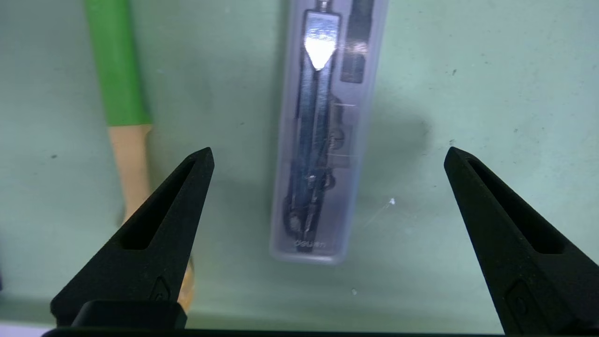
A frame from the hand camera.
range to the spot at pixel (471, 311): 165 mm.
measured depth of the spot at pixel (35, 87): 129 mm.
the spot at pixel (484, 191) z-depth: 90 mm.
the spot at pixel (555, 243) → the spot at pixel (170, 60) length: 144 mm.
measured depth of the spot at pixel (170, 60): 127 mm.
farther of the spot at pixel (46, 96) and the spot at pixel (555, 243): The spot at pixel (46, 96).
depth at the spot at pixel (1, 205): 144 mm.
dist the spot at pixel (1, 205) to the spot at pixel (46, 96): 61 mm.
